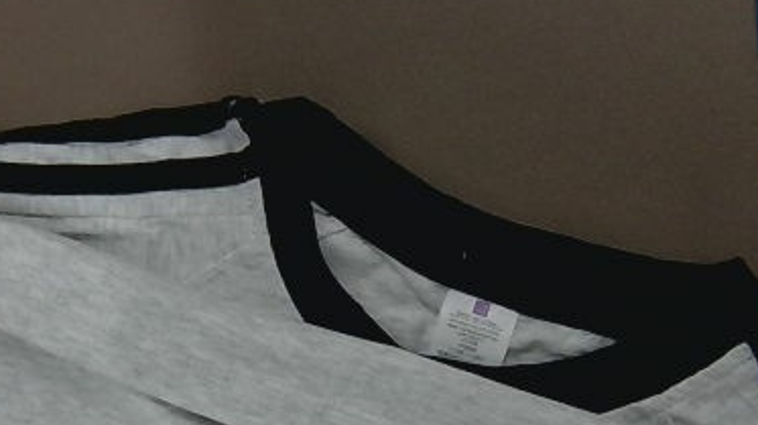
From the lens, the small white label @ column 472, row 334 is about 32.3 cm away.
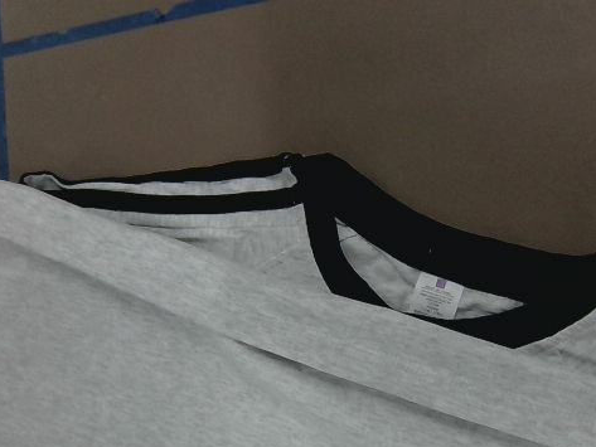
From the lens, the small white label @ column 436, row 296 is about 32.3 cm away.
